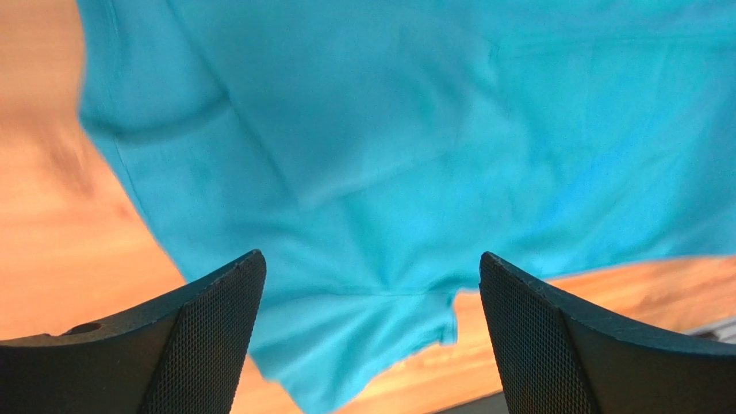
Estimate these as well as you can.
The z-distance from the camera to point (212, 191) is 21 centimetres.
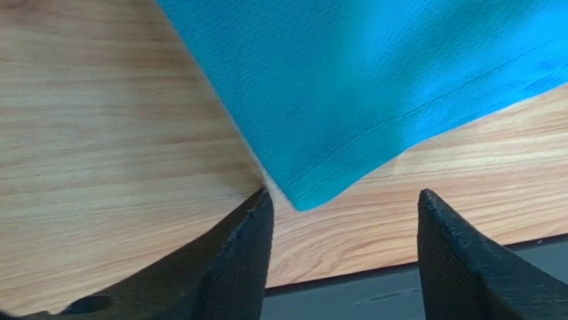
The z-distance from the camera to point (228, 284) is 10 centimetres.
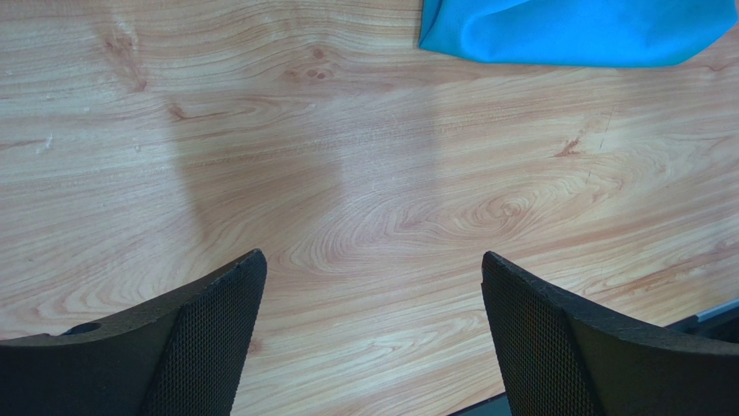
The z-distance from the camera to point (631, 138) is 30 centimetres.
